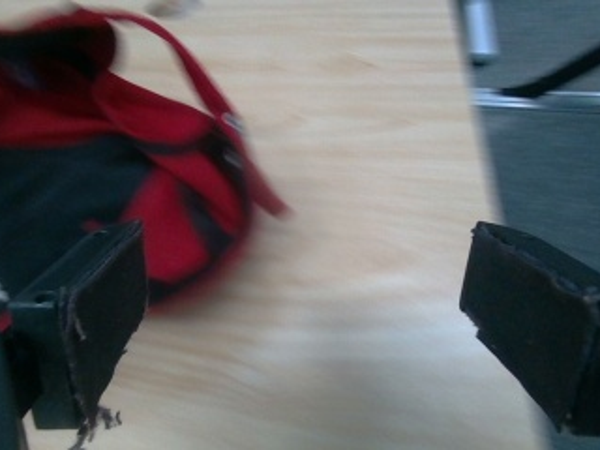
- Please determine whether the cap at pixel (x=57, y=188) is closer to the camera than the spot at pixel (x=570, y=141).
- Yes.
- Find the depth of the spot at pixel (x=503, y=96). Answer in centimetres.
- 120.1 cm.
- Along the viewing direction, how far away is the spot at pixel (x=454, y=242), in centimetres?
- 20.4 cm.
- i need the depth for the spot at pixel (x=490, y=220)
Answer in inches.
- 8.3 in.
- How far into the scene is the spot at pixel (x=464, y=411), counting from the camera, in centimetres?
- 15.7 cm.
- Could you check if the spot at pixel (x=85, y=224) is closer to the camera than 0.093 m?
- No.
